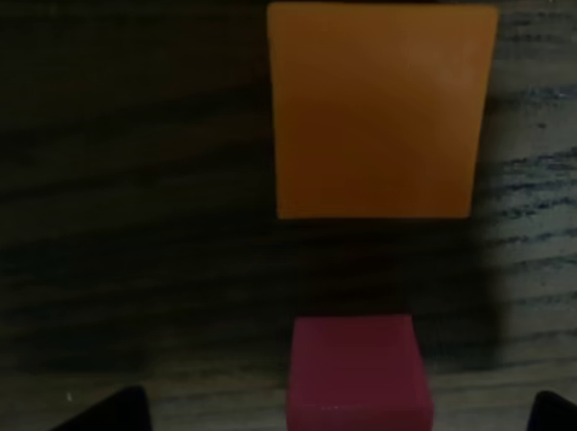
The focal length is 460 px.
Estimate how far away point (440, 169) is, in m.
0.061
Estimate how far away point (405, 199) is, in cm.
6.3
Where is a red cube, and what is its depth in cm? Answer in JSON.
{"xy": [358, 404], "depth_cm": 7.8}
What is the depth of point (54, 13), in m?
0.072
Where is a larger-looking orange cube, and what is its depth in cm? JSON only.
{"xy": [378, 108], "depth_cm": 5.7}
